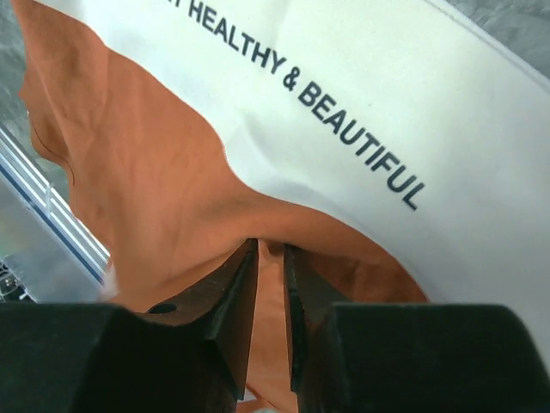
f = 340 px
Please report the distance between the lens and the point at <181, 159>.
Approx. 15.7 centimeters.
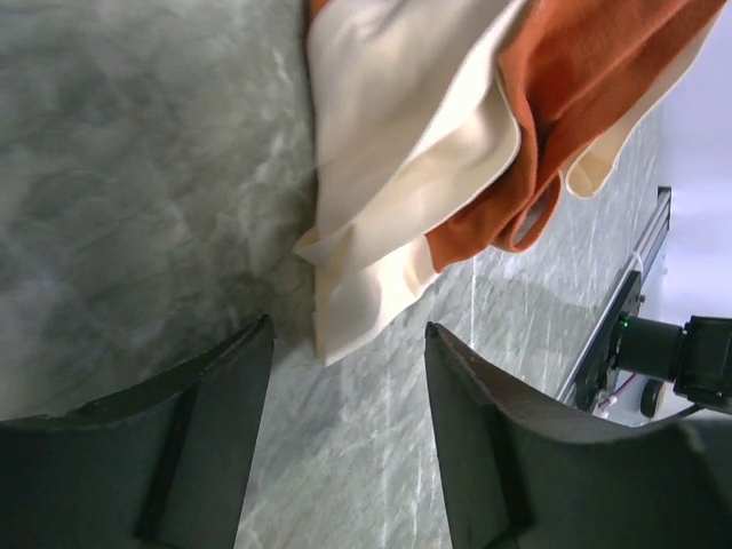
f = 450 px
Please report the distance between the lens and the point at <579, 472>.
Approx. 4.8 centimeters.
